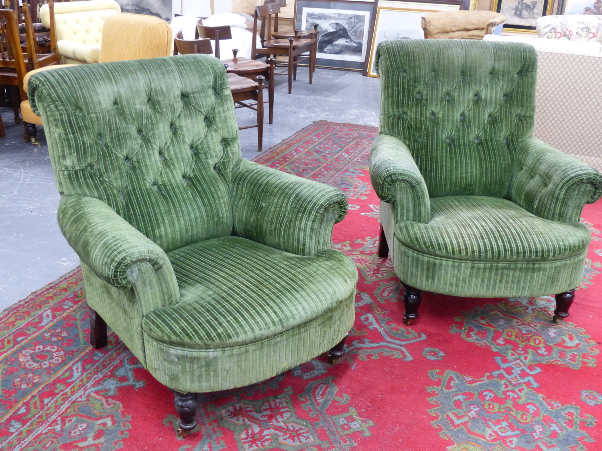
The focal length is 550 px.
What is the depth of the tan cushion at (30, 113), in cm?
401.2
